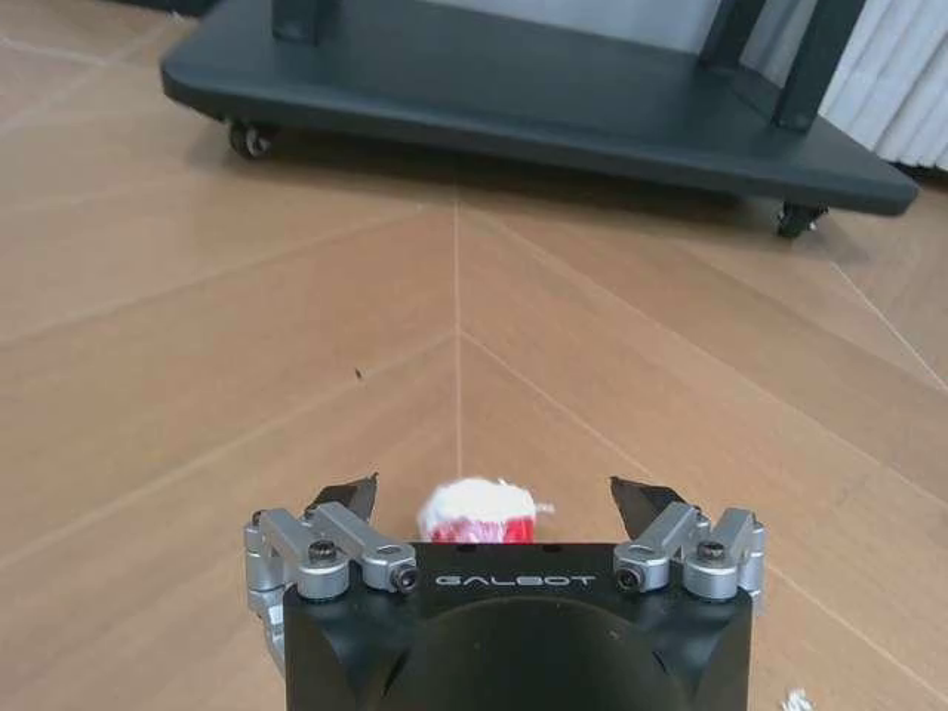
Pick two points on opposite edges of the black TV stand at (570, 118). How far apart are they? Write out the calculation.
Real span ≈ 60.6 cm
Edges: (217, 118), (821, 118)
Span in the image = 821 - 217 = 604 px
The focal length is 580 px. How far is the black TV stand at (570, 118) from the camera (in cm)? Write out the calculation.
Depth = focal length · real span / span in the image = 580 · 60.6 / 604 = 58.2 cm
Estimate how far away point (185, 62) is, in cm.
45.1
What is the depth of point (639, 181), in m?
0.653
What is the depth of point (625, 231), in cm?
56.1
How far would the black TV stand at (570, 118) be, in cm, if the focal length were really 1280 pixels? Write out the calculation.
Depth = focal length · real span / span in the image = 1280 · 60.6 / 604 = 128.4 cm
